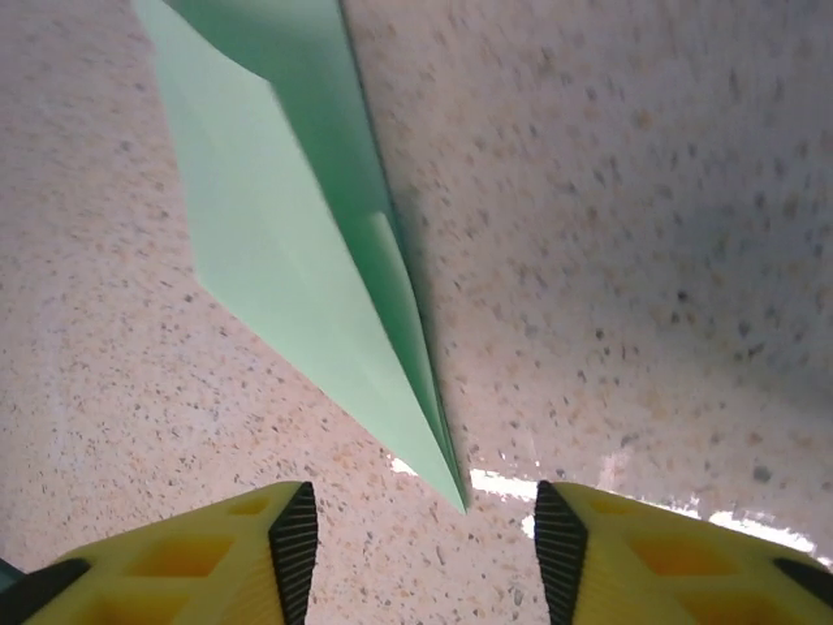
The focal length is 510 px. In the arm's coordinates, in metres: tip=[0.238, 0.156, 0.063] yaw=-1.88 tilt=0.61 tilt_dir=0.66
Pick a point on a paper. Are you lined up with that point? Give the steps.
Paper: at (293, 240)
Where the gripper would land, going straight down: (528, 418)
Gap right in the picture ≈ -0.083 m
Gap up in the picture ≈ 0.050 m
Picture right, in the arm's axes = (cos(yaw), sin(yaw)) = (cos(-1.88), sin(-1.88)) = (-0.304, -0.953)
Picture up, in the arm's axes = (-sin(yaw), cos(yaw)) = (0.953, -0.304)
Move = gap right * picture right + gap up * picture up = -0.083 * (-0.304, -0.953) + 0.050 * (0.953, -0.304) = (0.073, 0.064) m
Goal = tip + move = (0.238, 0.156) + (0.073, 0.064) = (0.311, 0.220) m
Length of the move = sqrt(0.073^2 + 0.064^2) = 0.097 m
Lined up (within 0.02 m)? 0.097 >= 0.02, so no
